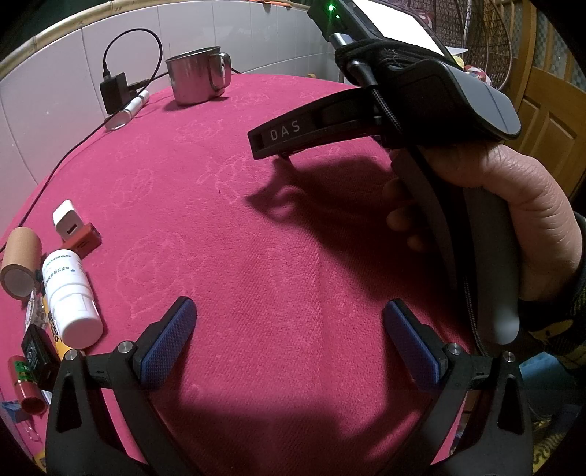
> what is distance of point (144, 247) to the camera
In inches, please. Just the number.
5.4
> How far away does the pink embroidered tablecloth at (256, 238) sit from the point where this was shot (inches)? Just the number.
5.6
> Between point (144, 81) and point (123, 194), which is further from where the shot was taken?
point (144, 81)
> From this vantage point, how far off is point (112, 234) (inches)? Just the number.
5.6
> whether point (445, 312) is farther from the viewer than point (378, 116)
Reply YES or NO.
YES
> How far is point (238, 310) from the pink embroidered tablecloth at (256, 238) (inches)? Just the number.
1.9
